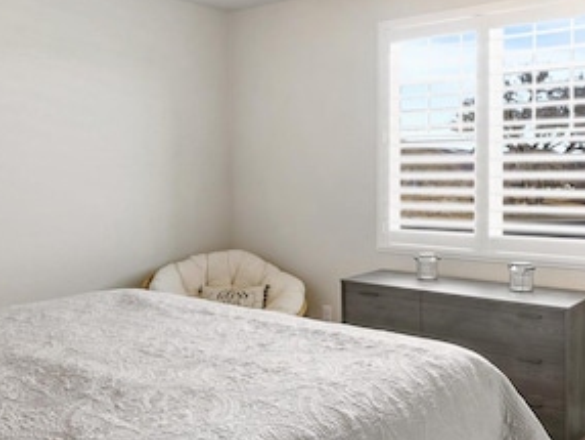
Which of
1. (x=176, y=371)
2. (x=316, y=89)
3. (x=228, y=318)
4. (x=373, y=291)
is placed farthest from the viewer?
(x=316, y=89)

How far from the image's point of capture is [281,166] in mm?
4831

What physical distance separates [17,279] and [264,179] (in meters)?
1.76

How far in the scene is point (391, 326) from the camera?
12.4 ft

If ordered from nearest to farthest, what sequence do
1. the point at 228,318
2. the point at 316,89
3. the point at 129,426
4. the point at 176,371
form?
the point at 129,426 < the point at 176,371 < the point at 228,318 < the point at 316,89

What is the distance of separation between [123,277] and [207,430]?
10.4 ft

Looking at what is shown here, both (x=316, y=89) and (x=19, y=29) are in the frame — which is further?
(x=316, y=89)

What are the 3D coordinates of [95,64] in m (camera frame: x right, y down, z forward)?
(-1.20, -0.95, 4.25)

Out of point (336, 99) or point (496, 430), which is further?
point (336, 99)

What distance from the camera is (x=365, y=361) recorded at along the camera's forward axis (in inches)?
77.4

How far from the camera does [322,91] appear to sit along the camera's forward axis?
456 cm

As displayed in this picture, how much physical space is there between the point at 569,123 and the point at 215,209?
2.50 meters

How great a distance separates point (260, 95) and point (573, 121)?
7.15 ft

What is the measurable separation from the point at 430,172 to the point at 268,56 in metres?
1.49

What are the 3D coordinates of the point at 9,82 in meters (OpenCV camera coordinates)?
(-1.55, -0.76, 3.86)

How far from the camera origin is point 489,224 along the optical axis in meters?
3.86

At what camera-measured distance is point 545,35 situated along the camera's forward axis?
3.61m

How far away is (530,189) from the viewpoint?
3712mm

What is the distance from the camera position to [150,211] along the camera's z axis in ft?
15.2

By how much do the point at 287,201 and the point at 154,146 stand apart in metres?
0.96

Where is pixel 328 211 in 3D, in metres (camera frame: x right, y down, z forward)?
(0.23, -0.06, 4.60)

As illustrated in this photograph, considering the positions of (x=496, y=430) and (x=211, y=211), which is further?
(x=211, y=211)

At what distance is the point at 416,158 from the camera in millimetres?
4162
